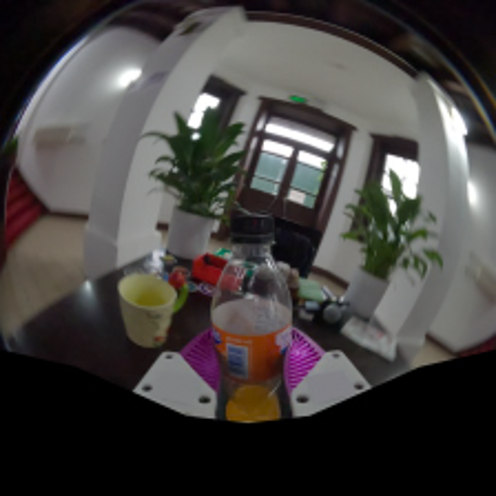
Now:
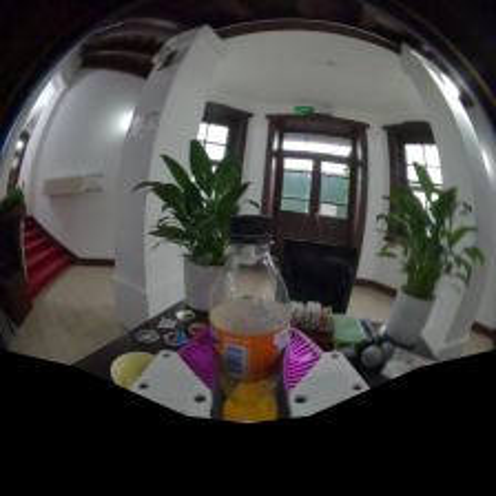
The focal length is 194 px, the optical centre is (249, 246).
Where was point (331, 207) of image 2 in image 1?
[300, 194]
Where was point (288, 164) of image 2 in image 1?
[268, 146]
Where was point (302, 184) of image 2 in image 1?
[276, 167]
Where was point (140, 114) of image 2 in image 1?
[147, 72]
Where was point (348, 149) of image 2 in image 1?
[330, 145]
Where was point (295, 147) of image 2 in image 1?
[279, 131]
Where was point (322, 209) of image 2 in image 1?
[290, 194]
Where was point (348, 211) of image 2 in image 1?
[316, 201]
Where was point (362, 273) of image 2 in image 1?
[319, 261]
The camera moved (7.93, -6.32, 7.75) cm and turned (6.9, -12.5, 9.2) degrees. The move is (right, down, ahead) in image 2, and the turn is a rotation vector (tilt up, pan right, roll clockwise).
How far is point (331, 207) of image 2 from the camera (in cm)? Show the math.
In image 1: (300, 194)
Lens distortion: too large to triangulate
Depth by eye: about 319.0 cm
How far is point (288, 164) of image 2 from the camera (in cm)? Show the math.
In image 1: (268, 146)
Lens distortion: too large to triangulate
Depth by eye: about 333.7 cm
